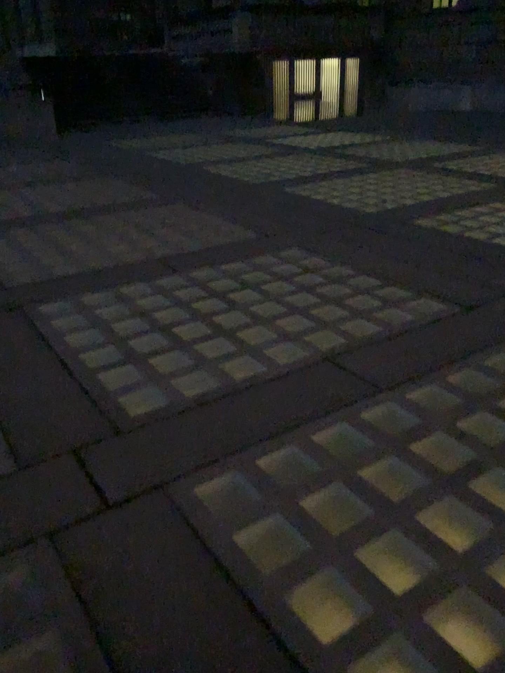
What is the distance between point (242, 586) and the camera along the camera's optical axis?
1.62 meters

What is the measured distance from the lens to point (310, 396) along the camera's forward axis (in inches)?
101

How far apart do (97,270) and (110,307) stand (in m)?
0.77

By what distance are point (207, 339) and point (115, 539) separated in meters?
1.51

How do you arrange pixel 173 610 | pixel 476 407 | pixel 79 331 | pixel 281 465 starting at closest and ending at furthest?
pixel 173 610, pixel 281 465, pixel 476 407, pixel 79 331

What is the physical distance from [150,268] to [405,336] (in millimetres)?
2056

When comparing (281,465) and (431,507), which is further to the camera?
(281,465)

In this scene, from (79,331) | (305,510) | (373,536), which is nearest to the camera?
(373,536)

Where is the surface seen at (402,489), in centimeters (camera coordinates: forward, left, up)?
(199, -54, -57)

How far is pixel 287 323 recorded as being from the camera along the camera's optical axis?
334 centimetres

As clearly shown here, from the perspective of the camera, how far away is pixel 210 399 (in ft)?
8.46

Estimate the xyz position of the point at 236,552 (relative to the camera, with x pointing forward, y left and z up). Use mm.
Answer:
(1747, 46, -696)

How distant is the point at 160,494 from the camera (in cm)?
198

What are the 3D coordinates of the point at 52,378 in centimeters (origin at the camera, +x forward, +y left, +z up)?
(277, 98, -24)

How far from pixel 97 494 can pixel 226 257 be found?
2.76m

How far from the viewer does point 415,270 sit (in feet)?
13.6

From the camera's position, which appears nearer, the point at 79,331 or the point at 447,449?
the point at 447,449

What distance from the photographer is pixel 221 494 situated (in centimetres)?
199

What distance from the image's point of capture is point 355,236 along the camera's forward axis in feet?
16.3

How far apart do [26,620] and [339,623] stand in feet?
2.81

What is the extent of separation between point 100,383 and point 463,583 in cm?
179

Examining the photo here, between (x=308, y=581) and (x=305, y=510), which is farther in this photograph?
(x=305, y=510)

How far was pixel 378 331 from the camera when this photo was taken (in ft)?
10.5
